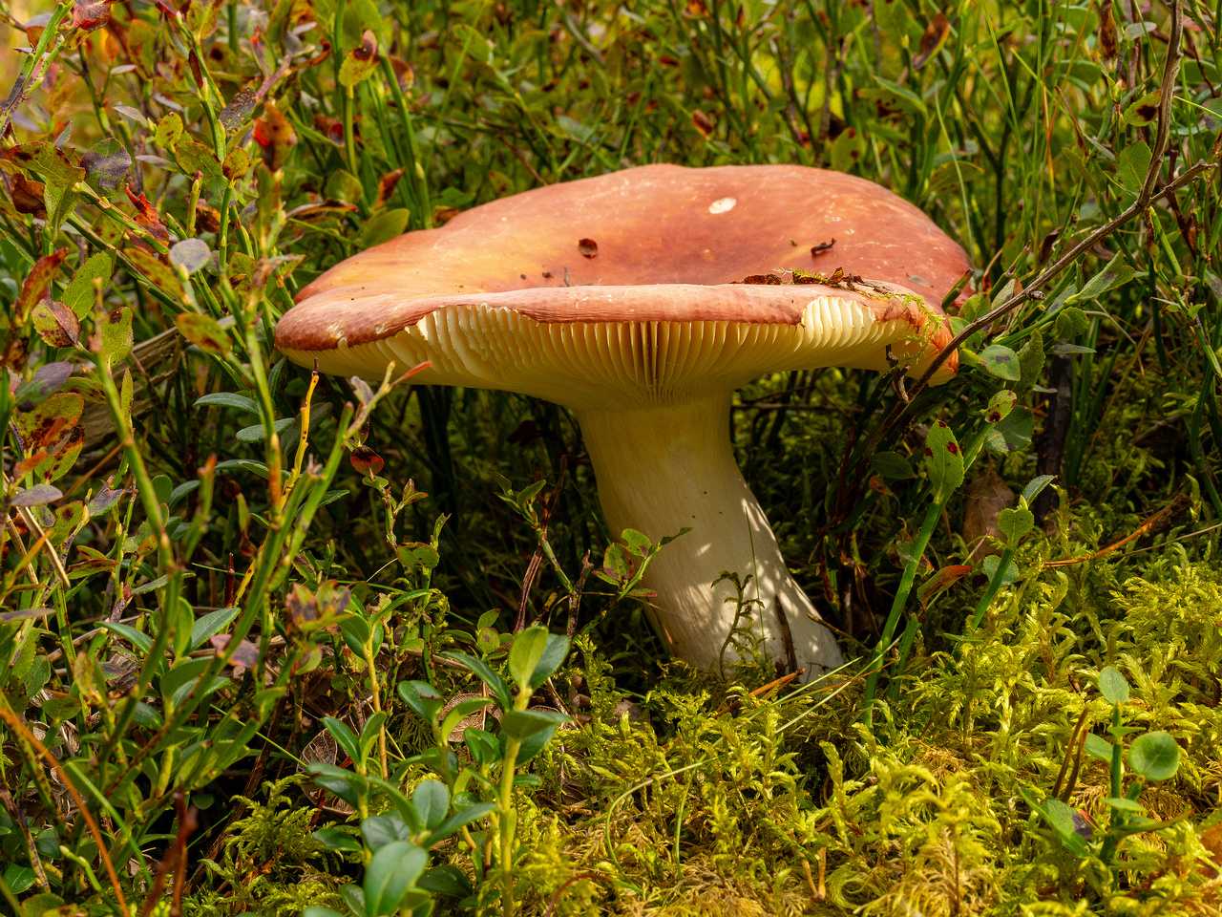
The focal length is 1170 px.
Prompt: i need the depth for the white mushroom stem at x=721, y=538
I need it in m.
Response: about 0.226 m

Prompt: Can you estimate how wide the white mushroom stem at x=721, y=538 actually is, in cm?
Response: about 2.5 cm

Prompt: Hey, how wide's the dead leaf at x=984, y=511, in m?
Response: about 0.009 m

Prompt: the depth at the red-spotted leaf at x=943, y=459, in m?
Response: about 0.180 m

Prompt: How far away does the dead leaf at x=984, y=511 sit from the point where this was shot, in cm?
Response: about 22.5 cm

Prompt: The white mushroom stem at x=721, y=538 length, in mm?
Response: about 62 mm

